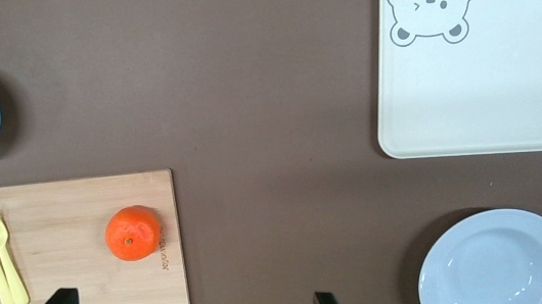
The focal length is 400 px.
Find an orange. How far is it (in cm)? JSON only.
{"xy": [133, 229], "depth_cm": 52.9}
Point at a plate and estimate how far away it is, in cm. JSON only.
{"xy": [483, 271], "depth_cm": 59.3}
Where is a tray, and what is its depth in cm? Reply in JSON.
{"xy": [462, 55], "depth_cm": 53.7}
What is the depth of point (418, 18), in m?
0.530
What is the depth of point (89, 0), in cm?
54.1
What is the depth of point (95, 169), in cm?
58.7
